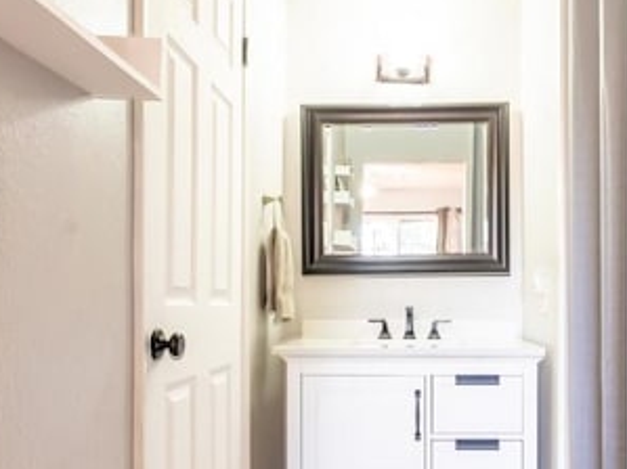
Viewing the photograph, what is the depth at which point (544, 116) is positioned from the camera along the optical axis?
2.18 m

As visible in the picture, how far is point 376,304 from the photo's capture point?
106 inches

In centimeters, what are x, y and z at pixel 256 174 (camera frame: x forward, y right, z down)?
(236, -19, -20)

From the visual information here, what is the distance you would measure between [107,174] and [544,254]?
1471 millimetres

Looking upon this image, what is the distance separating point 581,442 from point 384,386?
28.3 inches

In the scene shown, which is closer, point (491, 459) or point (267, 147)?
point (491, 459)

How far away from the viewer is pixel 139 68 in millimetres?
1132

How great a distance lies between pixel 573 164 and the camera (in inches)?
66.9

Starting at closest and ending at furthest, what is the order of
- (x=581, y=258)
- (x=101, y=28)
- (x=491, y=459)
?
(x=101, y=28) < (x=581, y=258) < (x=491, y=459)

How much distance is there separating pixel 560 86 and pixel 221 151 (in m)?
1.03

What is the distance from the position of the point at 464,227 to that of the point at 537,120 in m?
0.55

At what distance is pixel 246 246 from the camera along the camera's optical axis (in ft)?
7.06

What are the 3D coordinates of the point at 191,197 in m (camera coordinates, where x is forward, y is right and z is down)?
(1.70, -0.29, -0.09)

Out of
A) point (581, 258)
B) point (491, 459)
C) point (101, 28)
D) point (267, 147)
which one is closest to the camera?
point (101, 28)

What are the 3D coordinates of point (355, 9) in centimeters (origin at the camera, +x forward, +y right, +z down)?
(287, 19, -95)

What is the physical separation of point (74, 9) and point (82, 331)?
53 centimetres

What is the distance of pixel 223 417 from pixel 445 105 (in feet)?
5.18

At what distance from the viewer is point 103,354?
4.04 feet

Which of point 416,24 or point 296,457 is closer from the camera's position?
point 296,457

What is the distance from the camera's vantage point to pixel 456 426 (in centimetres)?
204

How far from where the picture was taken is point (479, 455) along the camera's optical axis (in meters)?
2.02

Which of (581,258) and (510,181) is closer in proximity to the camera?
(581,258)

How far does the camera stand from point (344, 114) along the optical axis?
278cm
